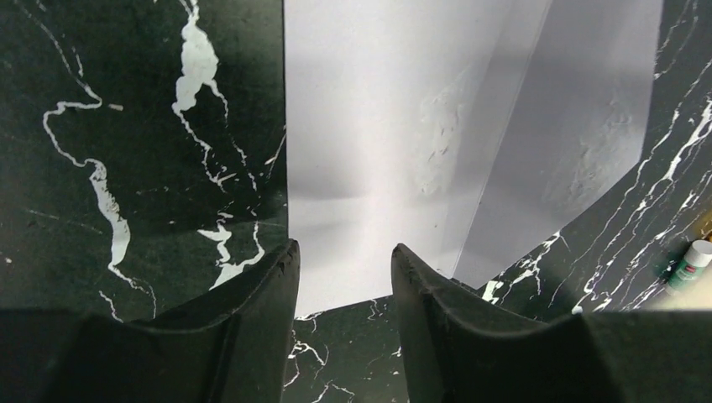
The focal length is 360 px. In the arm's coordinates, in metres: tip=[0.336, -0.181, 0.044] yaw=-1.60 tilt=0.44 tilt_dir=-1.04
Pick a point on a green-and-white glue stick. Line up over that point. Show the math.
Green-and-white glue stick: at (698, 256)
Going straight down, the gripper lands at: (322, 210)
Error right in the image ≈ 0.395 m
Error up in the image ≈ -0.160 m
Image right, in the arm's axes = (cos(yaw), sin(yaw)) = (cos(-1.60), sin(-1.60)) = (-0.029, -1.000)
Image up, in the arm's axes = (-sin(yaw), cos(yaw)) = (1.000, -0.029)
Move = error right · image right + error up · image up = 0.395 · (-0.029, -1.000) + (-0.160) · (1.000, -0.029) = (-0.171, -0.390) m
New position = tip + move = (0.336, -0.181) + (-0.171, -0.390) = (0.165, -0.571) m
Length of the move = √((-0.171)² + (-0.390)²) = 0.426 m
Lined up before moving (within 0.02 m)? 0.426 ≥ 0.02, so no
